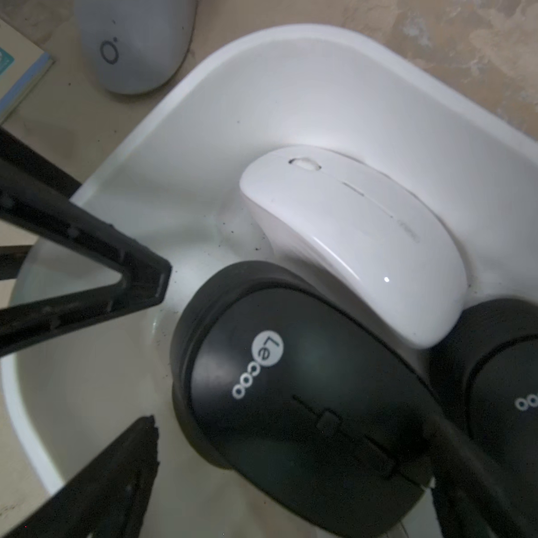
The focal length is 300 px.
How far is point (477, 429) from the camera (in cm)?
10.5
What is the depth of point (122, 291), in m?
0.099
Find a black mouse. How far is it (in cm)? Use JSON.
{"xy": [304, 408], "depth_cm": 8.9}
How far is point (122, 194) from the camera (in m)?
0.113
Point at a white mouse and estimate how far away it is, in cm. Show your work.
Position in the image: (337, 217)
Endpoints: (253, 162), (462, 304)
Size in the image = sqrt((462 - 253)^2 + (304 - 162)^2) = 253 px
Actual size ≈ 10.2 cm
Distance = focal length * actual size / size in the image = 300 * 10.2 / 253 = 12.1 cm
